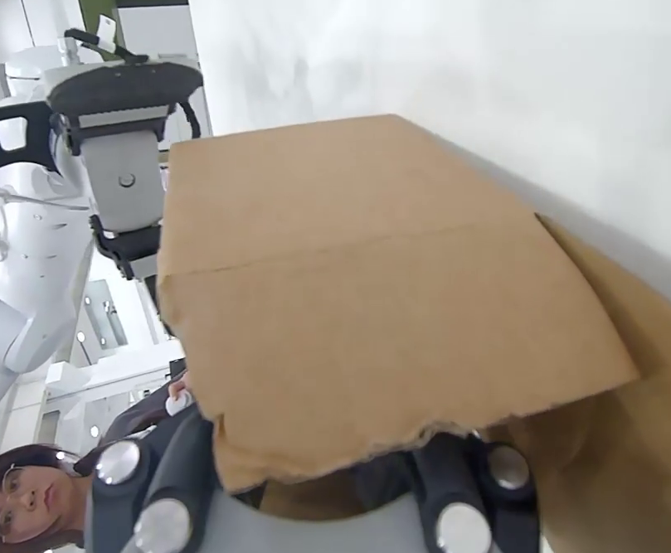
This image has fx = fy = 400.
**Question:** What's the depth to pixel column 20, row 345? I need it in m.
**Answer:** 0.413 meters from the camera.

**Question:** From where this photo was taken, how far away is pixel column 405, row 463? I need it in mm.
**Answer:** 69 millimeters or so.

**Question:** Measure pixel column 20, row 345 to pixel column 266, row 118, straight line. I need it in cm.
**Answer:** ~36.7 centimeters

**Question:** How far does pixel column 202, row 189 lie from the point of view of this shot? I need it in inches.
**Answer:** It's about 3.8 inches away.

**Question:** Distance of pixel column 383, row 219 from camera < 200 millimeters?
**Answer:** Yes.

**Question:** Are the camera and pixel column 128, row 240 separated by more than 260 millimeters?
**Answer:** No.

